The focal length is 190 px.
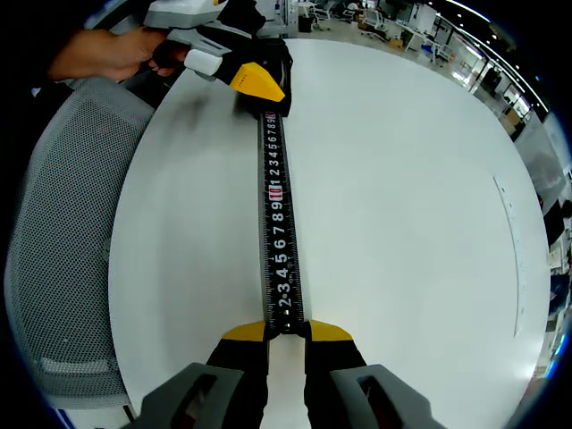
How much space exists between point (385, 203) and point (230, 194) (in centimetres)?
13.3

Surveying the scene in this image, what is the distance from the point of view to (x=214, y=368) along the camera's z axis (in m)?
0.05

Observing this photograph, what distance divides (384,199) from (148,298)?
9.01 inches

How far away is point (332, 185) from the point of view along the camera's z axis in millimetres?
152

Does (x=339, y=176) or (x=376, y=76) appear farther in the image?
(x=376, y=76)

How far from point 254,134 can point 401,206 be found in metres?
0.15

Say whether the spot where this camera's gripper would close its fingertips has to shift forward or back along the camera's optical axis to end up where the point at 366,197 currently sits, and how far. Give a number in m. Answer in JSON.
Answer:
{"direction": "forward", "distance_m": 0.023}

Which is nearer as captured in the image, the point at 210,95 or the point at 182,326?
the point at 182,326

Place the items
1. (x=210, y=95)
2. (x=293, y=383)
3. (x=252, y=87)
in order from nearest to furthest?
(x=293, y=383) < (x=252, y=87) < (x=210, y=95)

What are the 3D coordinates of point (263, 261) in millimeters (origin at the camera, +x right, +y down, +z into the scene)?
(-16, 21, 119)

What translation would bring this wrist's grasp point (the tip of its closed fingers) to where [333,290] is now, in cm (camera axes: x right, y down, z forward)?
(2.9, -1.7, 0.4)

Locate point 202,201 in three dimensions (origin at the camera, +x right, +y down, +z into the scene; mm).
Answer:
(-75, -23, 152)

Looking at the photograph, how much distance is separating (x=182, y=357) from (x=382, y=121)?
315 millimetres

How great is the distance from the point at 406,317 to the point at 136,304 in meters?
0.24

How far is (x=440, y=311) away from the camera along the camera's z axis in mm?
118

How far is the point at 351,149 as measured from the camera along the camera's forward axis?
16.2 centimetres

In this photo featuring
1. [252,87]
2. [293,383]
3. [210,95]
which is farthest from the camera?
[210,95]

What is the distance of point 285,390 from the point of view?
0.11 metres

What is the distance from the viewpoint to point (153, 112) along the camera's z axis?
0.22 metres

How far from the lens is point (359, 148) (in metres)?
0.16

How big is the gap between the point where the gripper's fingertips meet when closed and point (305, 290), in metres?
0.02

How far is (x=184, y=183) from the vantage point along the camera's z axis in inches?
6.21

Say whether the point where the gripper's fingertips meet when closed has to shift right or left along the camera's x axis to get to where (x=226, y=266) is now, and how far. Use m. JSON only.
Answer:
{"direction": "left", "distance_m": 0.051}

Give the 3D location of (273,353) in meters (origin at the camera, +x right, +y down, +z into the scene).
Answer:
(-0.011, 0.092, 0.117)

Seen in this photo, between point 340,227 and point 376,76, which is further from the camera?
point 376,76

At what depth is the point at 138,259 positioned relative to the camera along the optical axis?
0.455 feet
